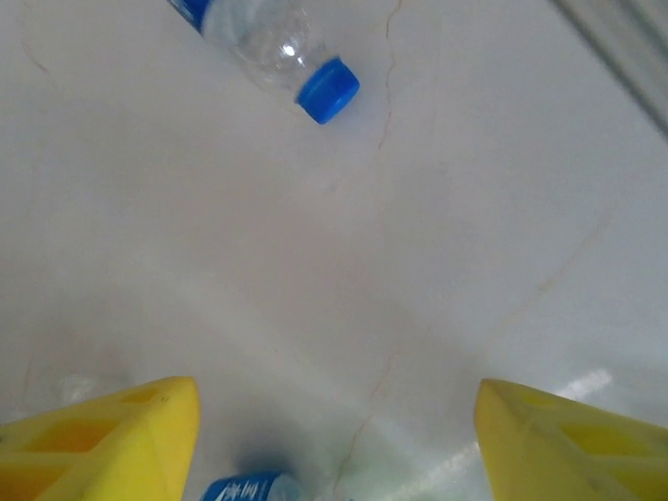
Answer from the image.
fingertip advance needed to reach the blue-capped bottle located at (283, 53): 16 centimetres
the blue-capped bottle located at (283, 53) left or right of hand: Left
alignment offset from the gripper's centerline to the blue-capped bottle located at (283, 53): Left: 3 centimetres / up: 7 centimetres
